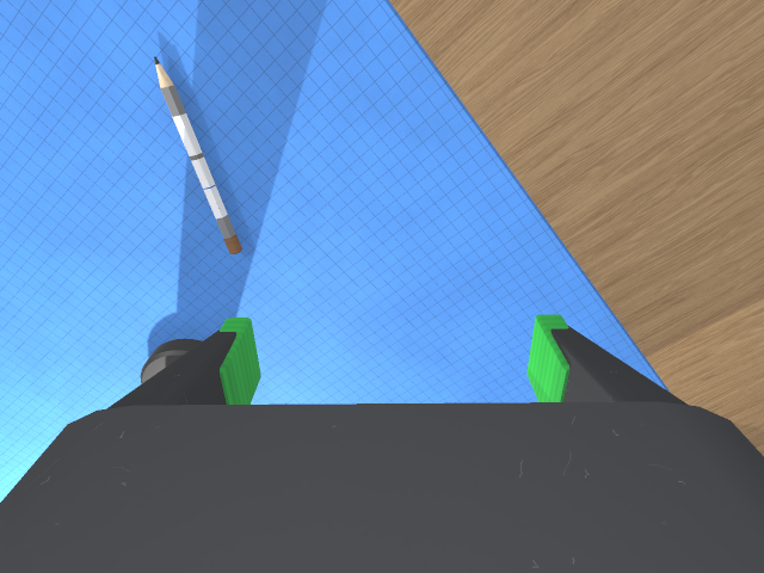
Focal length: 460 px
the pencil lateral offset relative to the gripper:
left: 13.9 cm
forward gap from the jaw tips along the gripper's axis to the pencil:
23.9 cm
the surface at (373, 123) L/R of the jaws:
left
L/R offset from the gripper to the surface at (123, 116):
left: 19.0 cm
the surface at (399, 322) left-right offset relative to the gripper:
right: 0.9 cm
